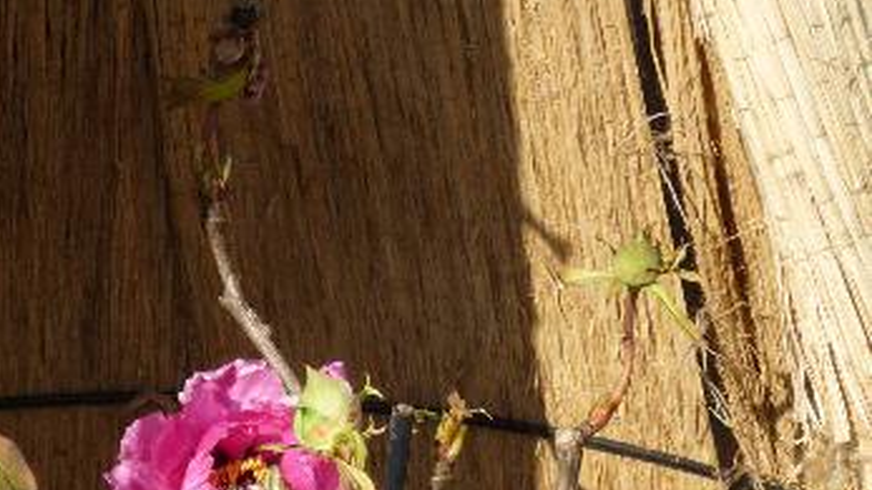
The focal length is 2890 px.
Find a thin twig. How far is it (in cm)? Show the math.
Pixel: (239, 300)
Endpoints: (204, 204), (290, 398)
Size in the image = √((290 - 204)² + (398 - 204)²) = 212 px
Actual size ≈ 10.5 cm
Depth = focal length · actual size / size in the image = 2890 · 10.5 / 212 = 143.1 cm
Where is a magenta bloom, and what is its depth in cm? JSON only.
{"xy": [222, 461], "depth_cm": 137.2}
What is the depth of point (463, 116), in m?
1.669
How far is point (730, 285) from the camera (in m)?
1.614
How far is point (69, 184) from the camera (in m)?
1.724
